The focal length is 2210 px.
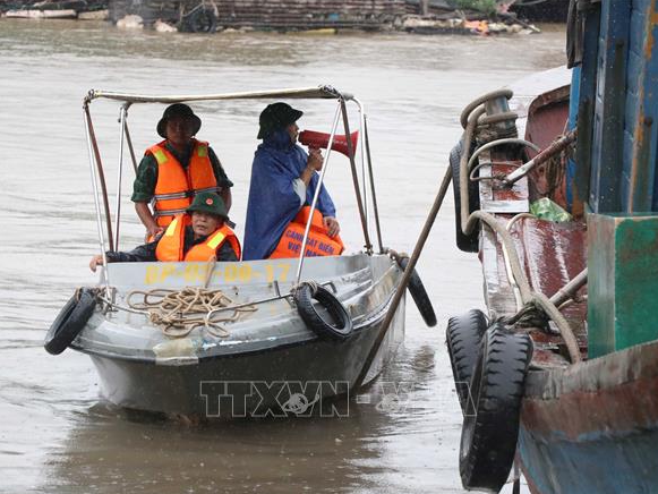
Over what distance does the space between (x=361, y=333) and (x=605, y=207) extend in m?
4.49

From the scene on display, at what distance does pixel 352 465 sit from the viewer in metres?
11.1

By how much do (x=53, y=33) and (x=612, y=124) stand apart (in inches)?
2146

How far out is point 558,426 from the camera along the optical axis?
6113 millimetres

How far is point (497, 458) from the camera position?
257 inches

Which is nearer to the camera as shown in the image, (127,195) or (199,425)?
(199,425)

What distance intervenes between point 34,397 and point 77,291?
152 centimetres

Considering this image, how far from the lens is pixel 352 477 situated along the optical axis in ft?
35.2

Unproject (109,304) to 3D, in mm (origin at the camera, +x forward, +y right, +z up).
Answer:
(11276, -1121, -292)

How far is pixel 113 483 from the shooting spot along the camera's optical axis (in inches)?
415

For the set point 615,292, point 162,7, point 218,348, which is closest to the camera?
point 615,292

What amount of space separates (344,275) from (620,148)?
4.79 m

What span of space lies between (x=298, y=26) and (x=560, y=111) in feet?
178

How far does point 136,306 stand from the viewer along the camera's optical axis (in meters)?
11.2

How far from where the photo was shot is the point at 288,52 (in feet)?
182

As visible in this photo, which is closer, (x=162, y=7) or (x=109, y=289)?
(x=109, y=289)

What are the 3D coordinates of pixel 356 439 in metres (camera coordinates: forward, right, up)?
(11.75, 0.14, -1.02)

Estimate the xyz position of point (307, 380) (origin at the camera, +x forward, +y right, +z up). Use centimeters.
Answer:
(1155, -11, -70)

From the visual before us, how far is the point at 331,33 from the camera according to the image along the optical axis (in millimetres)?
67707

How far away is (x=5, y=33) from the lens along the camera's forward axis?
195 feet

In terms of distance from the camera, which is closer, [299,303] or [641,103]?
[641,103]

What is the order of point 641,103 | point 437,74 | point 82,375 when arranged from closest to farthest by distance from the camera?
point 641,103 < point 82,375 < point 437,74

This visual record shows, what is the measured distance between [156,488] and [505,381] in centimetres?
440
